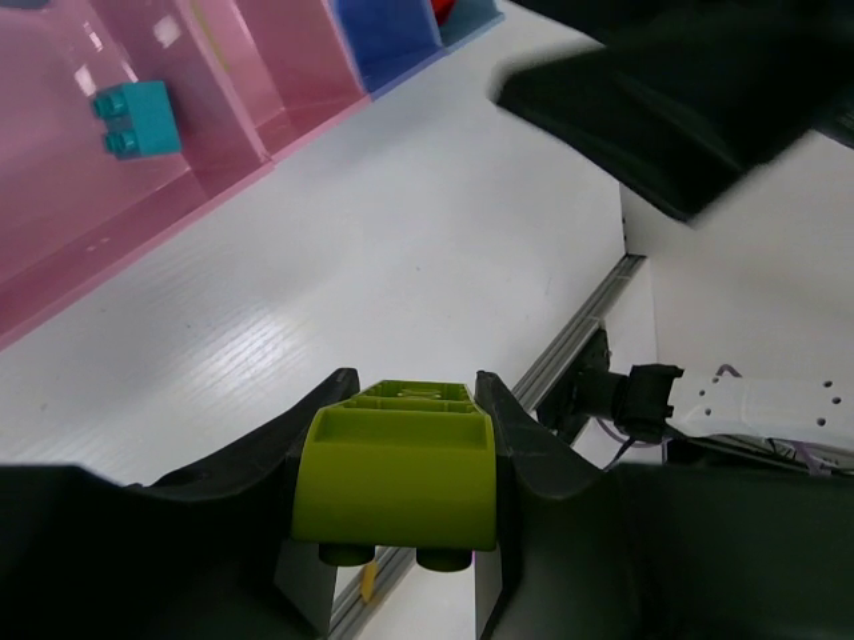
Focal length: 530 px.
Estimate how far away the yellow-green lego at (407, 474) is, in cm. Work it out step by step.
Physical size ≈ 3.1 cm
Edges: (298, 474), (495, 474)
Size in pixels = 495 − 298 = 197 px
Distance from the camera = focal length × physical size / size in pixels = 530 × 3.1 / 197 = 8.3 cm
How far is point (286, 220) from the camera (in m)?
0.34
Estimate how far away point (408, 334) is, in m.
0.44
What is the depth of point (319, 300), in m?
0.37
